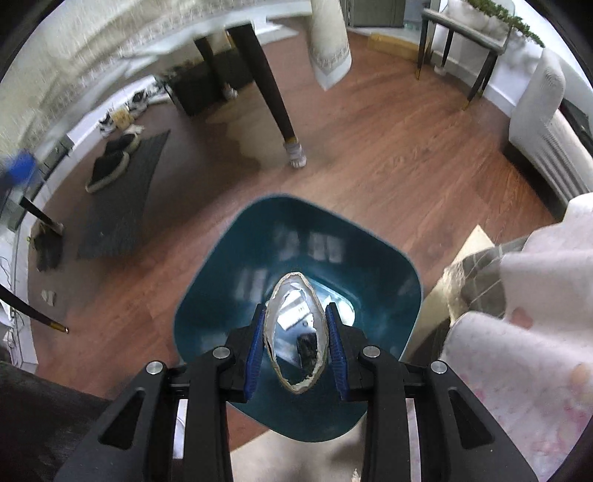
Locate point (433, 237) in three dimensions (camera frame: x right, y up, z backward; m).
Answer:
(0.358, 0.033, -0.513)

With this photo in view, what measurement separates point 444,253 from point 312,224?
422mm

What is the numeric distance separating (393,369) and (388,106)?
3.072ft

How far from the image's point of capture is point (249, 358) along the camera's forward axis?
0.258 feet

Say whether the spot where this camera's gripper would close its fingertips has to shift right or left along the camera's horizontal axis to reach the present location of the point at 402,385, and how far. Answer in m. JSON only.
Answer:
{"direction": "right", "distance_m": 0.033}

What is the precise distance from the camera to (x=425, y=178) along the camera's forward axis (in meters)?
0.58

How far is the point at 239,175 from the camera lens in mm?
627

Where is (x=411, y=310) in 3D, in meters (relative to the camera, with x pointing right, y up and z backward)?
(0.122, -0.062, -0.211)

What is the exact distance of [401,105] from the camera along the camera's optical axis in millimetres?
704

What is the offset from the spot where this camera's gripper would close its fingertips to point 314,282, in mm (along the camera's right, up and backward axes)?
(39, -32, -356)

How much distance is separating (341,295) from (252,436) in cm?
39.4

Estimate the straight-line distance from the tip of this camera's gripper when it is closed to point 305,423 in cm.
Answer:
15.9

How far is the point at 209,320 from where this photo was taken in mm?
290

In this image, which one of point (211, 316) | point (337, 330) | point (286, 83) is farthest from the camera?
point (286, 83)

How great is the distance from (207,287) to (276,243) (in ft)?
0.46

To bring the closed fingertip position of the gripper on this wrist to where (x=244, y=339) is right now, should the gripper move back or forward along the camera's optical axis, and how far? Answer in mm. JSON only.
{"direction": "back", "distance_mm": 40}

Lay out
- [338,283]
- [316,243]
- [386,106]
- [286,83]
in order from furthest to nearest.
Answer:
[286,83]
[386,106]
[338,283]
[316,243]

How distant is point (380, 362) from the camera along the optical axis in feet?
0.23

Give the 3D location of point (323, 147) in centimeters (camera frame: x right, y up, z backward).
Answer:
(8.5, 31.4, -63.9)

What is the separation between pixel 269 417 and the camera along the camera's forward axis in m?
0.18

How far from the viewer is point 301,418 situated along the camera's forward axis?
0.20 metres

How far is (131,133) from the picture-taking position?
75.5cm

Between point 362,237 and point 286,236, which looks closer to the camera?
point 362,237

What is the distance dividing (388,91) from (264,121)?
56.0 centimetres

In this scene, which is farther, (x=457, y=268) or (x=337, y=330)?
(x=457, y=268)

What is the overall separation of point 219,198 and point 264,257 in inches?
12.73

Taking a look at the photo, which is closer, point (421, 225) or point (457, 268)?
point (457, 268)
